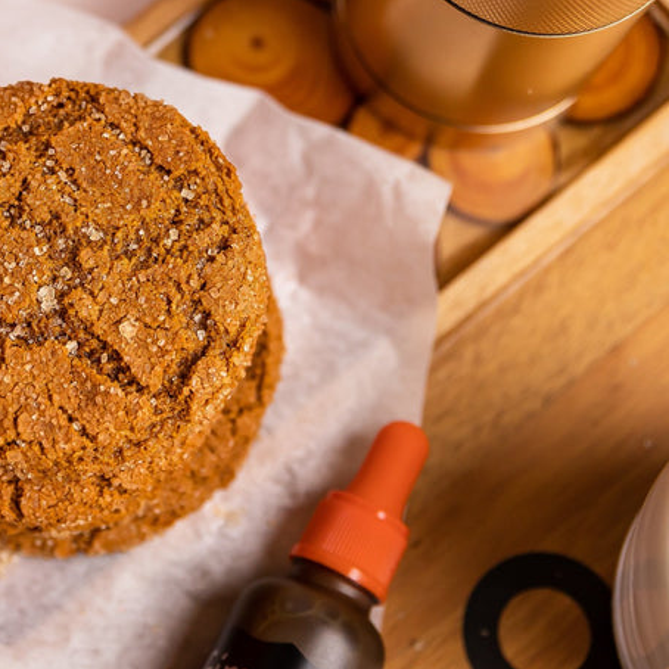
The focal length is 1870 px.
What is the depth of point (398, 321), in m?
0.38
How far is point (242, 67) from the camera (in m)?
0.40
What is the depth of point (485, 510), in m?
0.38
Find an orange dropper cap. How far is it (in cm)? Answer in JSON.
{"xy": [369, 513], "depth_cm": 35.6}
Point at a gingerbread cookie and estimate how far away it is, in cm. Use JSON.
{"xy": [58, 301], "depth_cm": 33.4}
